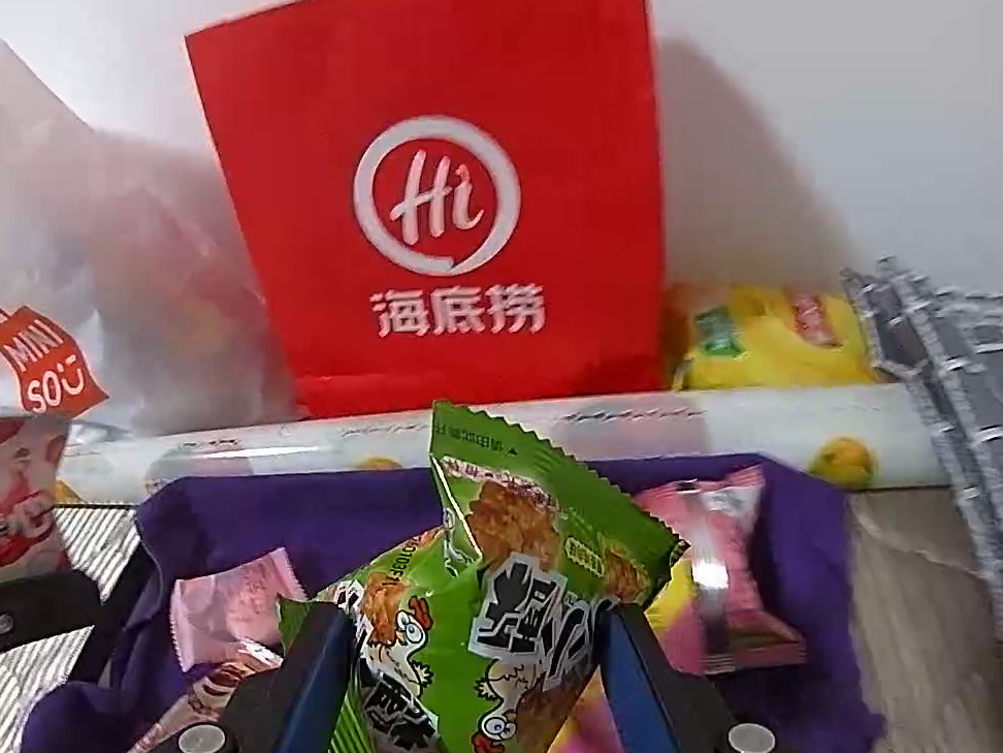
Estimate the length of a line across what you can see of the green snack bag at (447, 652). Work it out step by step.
Physical size ~ 5.0 cm
Edges: (342, 580), (559, 729)
Size in pixels = sqrt((559 - 342)**2 + (729 - 580)**2) = 263 px
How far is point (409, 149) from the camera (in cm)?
28.1
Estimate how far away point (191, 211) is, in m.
0.433
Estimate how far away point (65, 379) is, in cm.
35.7
